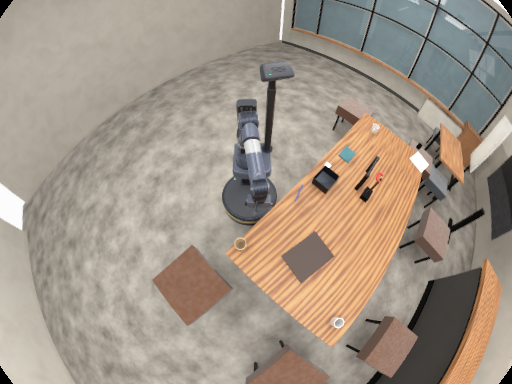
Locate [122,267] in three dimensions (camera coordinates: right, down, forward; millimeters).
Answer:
(-1634, 924, 1745)

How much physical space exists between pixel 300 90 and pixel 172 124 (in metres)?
2.616

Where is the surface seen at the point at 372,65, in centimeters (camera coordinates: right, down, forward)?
(331.2, -359.7, 371.0)

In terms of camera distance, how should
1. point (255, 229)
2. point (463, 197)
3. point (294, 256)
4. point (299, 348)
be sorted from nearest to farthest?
point (294, 256)
point (255, 229)
point (299, 348)
point (463, 197)

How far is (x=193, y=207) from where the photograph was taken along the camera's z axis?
215.4 centimetres

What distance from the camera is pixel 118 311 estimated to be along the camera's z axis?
1.471 m

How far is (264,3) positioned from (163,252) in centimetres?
679.8

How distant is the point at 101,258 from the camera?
1.765m

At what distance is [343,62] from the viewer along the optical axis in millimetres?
4319

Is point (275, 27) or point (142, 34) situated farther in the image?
point (275, 27)

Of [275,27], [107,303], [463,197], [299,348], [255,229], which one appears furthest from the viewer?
[275,27]

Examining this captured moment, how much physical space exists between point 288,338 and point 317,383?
628 mm

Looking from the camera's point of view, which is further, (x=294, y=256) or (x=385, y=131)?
(x=385, y=131)

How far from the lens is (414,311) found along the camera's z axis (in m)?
1.431

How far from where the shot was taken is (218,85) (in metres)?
3.497

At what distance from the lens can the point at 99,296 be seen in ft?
4.979

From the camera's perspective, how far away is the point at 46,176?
2.401 m

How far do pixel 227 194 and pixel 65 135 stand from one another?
4.160m

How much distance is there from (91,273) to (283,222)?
2592 mm

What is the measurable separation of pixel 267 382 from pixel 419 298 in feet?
7.152

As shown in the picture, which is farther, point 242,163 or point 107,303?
point 107,303

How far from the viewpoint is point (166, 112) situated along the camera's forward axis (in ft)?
10.104

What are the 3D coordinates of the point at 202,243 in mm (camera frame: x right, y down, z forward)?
(-590, 568, 1947)
